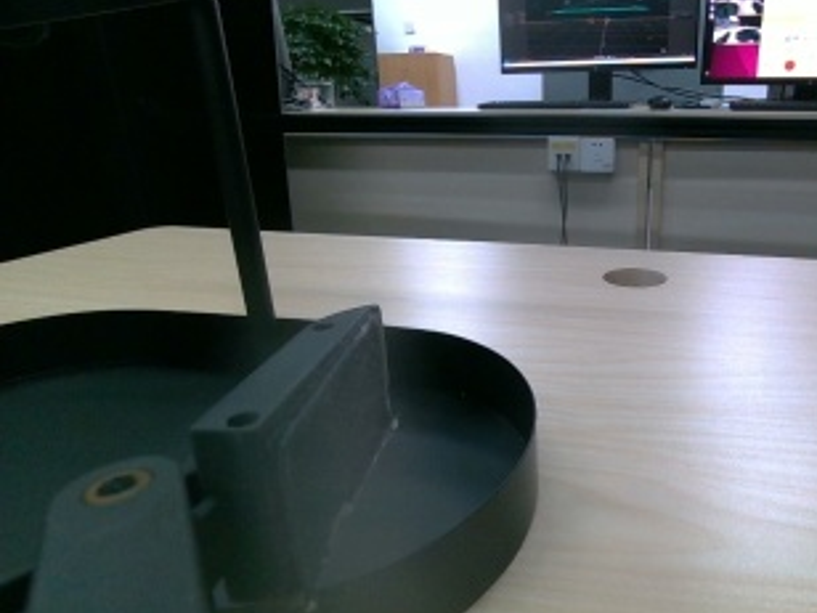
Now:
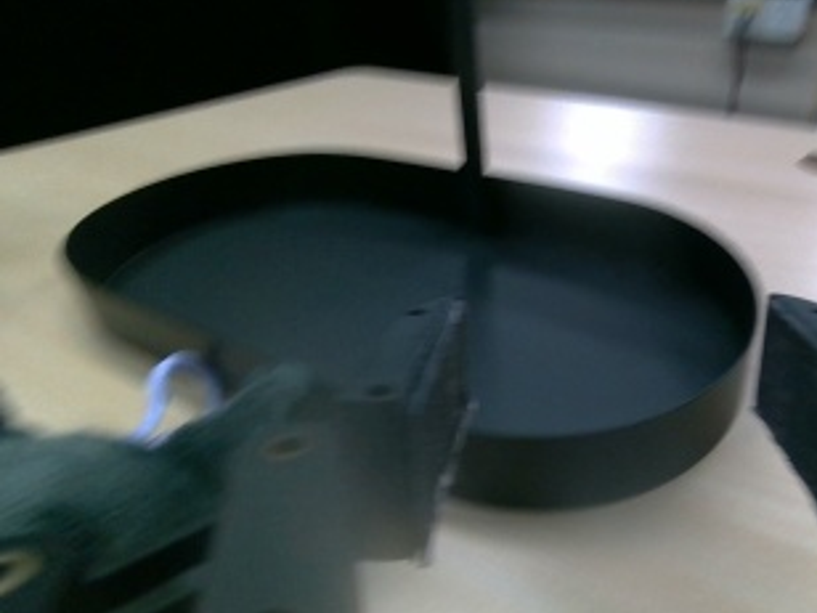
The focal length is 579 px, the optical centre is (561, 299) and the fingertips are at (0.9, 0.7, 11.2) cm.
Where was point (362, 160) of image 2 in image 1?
[149, 314]
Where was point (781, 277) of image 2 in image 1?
[583, 385]
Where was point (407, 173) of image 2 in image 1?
[199, 323]
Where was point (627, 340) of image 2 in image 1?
[420, 469]
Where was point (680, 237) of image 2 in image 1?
[465, 358]
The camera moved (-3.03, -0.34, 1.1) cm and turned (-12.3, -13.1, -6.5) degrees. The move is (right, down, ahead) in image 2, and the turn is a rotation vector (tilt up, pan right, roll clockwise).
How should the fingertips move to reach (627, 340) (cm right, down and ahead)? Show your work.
Same point in image 1: (420, 469)
Lens distortion: small
With the camera's turn undone = (420, 469) rotated by (12.3, 13.1, 6.5) degrees = (548, 328)
Disparity in x = 548 - 627 = -79 px
Pixels from centre = 548 - 561 = -13 px
Depth = (focal length · move right - pixels from centre · move ahead) / disparity = (579 · (-3.03) - (-13) · 1.1) / (-79) = (-1754.37 - (-14.3)) / (-79) = -1740.07 / (-79) = 22.0 cm
Right of the camera = (x - centre x) · depth / focal length = (627 - 561) · 22.0 / 579 = 2.5 cm
Down from the camera = (y - centre y) · depth / focal length = (340 - 299) · 22.0 / 579 = 1.6 cm
Offset = (right, down, depth) - fingertips = (2.5, 1.6, 22.0) - (0.9, 0.7, 11.2) = (1.6, 0.9, 10.8) cm
Would the fingertips close on that exact spot? no
